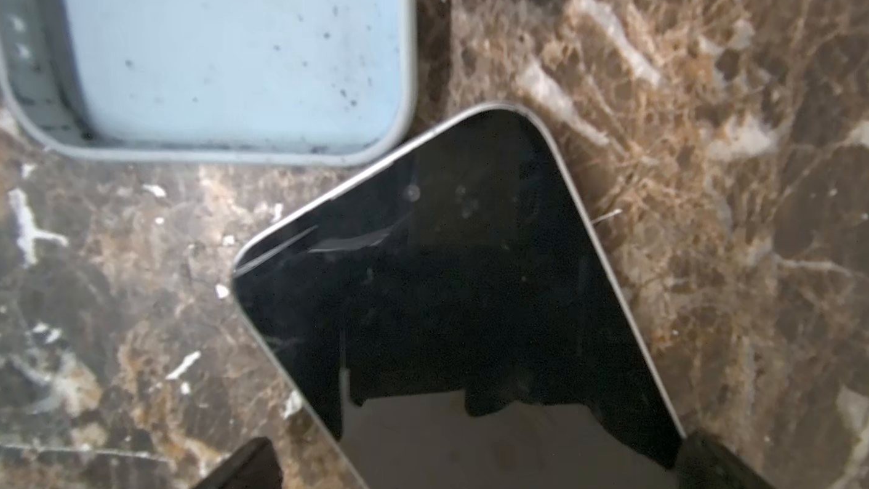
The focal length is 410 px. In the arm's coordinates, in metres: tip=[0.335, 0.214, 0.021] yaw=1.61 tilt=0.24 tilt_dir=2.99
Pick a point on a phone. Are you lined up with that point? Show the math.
Phone: at (432, 299)
Going straight down, the gripper lands at: (473, 438)
Error right in the picture: about -0.009 m
Error up in the picture: about 0.034 m
Picture right, in the arm's axes = (cos(yaw), sin(yaw)) = (cos(1.61), sin(1.61)) = (-0.039, 0.999)
Picture up, in the arm's axes = (-sin(yaw), cos(yaw)) = (-0.999, -0.039)
Move = error right * picture right + error up * picture up = -0.009 * (-0.039, 0.999) + 0.034 * (-0.999, -0.039) = (-0.034, -0.010) m
Target = tip + move = (0.335, 0.214) + (-0.034, -0.010) = (0.301, 0.204) m
Distance to move = sqrt((-0.034)^2 + (-0.010)^2) = 0.035 m
Lined up (within 0.02 m)? 0.035 >= 0.02, so no
